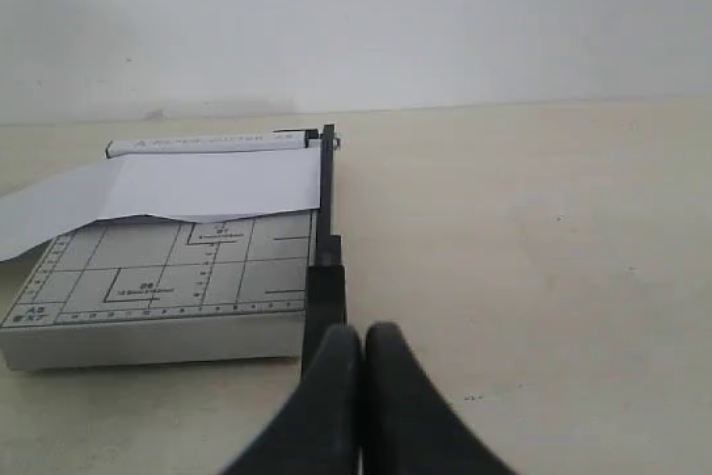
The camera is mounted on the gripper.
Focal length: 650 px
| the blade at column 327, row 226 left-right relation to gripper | left |
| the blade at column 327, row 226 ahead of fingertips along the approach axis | 308mm |
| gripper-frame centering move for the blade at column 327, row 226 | 21mm to the left; 99mm down |
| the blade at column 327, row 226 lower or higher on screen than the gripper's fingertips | higher |
